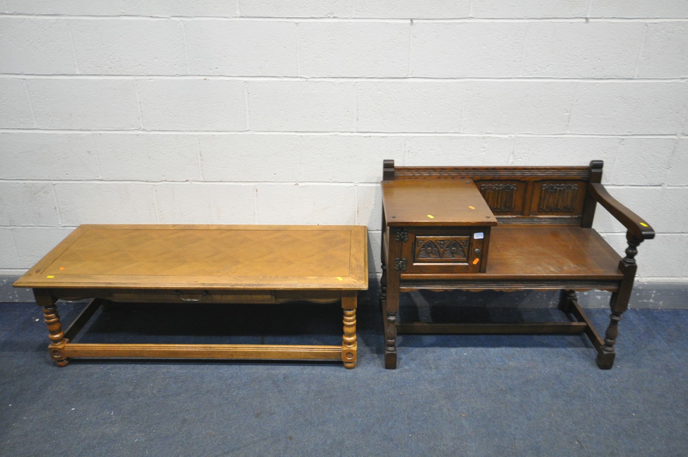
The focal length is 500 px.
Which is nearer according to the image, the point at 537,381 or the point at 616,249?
the point at 537,381

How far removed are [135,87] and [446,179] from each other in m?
1.54

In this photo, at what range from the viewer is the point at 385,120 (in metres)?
2.41

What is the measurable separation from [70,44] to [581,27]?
2294 mm

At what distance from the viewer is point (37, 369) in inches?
91.7

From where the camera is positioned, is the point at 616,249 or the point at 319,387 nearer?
the point at 319,387

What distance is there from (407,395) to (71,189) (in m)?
1.94

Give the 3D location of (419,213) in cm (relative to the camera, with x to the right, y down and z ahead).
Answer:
(31, -6, 208)

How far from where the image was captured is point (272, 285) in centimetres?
212

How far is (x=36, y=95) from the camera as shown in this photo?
2395 mm

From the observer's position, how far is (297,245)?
2.42 m

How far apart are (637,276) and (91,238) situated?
9.40ft

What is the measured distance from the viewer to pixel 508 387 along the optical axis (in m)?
2.21

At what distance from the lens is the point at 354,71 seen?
7.62 feet

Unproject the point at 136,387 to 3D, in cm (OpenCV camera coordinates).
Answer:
(-91, 70, 222)

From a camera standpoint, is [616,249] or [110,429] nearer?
[110,429]

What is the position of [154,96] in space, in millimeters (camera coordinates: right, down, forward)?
(-894, -625, 2387)

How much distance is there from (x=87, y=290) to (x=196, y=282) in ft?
1.56

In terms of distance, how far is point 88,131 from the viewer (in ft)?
8.07

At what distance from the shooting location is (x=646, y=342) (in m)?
2.50

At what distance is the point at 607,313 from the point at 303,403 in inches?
68.6
